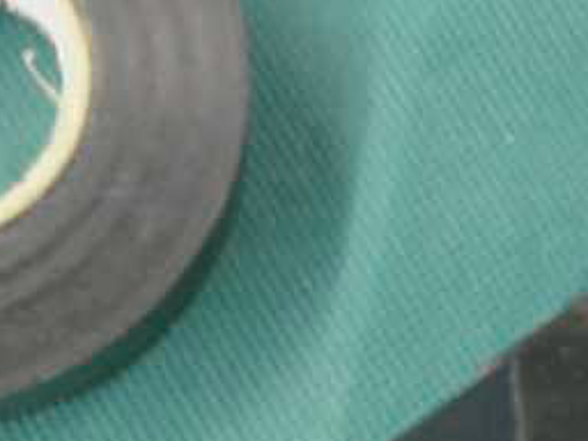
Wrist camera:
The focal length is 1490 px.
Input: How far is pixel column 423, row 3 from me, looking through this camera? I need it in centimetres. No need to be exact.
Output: around 18 centimetres
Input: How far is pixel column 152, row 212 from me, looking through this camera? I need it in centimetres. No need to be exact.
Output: around 16 centimetres
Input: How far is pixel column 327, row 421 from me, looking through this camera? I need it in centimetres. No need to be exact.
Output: around 17 centimetres
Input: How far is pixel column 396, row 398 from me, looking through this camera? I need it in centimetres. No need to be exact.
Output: around 17 centimetres
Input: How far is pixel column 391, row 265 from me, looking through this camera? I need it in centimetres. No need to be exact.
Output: around 18 centimetres
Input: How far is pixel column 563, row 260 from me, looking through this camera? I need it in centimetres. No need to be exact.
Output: around 18 centimetres
